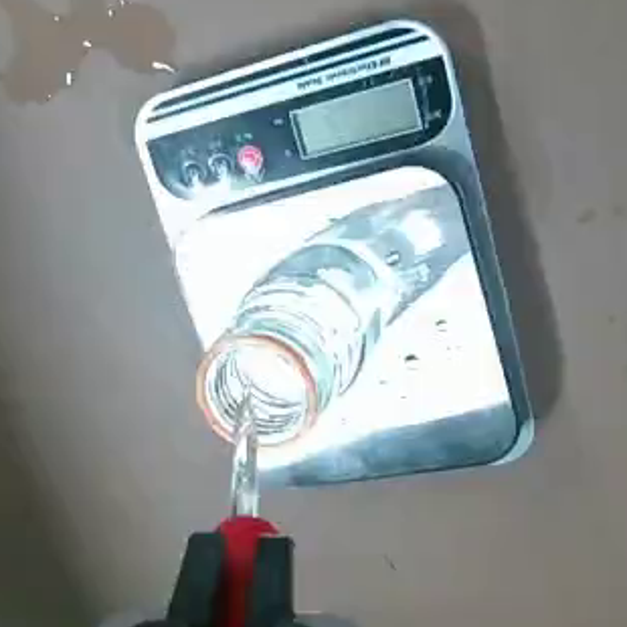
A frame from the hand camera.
[request] How wide is the electronic balance, so I know how far to open the claw? Give it in cm. Format: JSON
[reply] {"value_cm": 13.9}
[request] Longest side of the electronic balance — how long? Give it in cm. Format: JSON
[reply] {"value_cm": 19.7}
[request] What is the depth value of the electronic balance? Give it in cm. Format: JSON
[reply] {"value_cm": 34.1}
